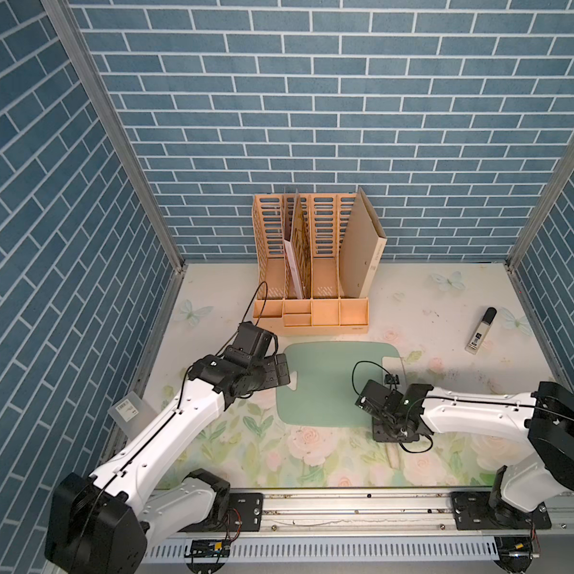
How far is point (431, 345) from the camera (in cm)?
102.5
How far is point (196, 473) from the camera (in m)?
0.668
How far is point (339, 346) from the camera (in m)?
1.027
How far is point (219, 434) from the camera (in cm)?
86.0
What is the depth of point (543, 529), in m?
0.732
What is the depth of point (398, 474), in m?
0.805
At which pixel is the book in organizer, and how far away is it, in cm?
(296, 249), 91.1 cm
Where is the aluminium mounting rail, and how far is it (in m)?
(407, 530), 0.742 m
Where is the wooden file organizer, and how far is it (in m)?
(297, 256), 0.924 m
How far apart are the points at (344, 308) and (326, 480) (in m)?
0.448
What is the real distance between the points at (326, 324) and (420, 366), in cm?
28.9
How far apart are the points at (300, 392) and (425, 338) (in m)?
0.396
